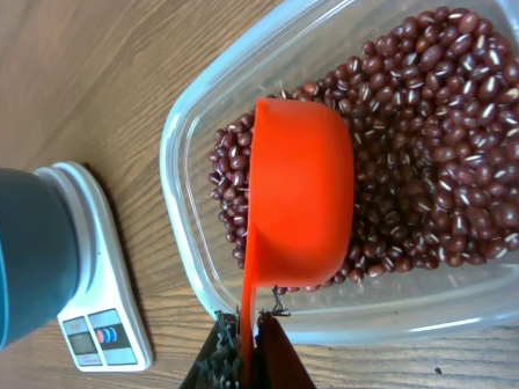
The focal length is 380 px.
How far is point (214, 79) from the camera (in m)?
0.15
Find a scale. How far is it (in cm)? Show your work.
Position in the image: (100, 320)
Edges: (55, 164), (114, 370)
Apparent size = √((114 - 55)² + (370 - 164)²) = 214 px
Real size ≈ 21.0 cm
Distance from the camera = focal length × real size / apparent size = 380 × 21.0 / 214 = 37.3 cm
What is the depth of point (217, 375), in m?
0.06
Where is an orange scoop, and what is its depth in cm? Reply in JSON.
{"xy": [300, 210], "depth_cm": 10.2}
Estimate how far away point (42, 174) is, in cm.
35.8
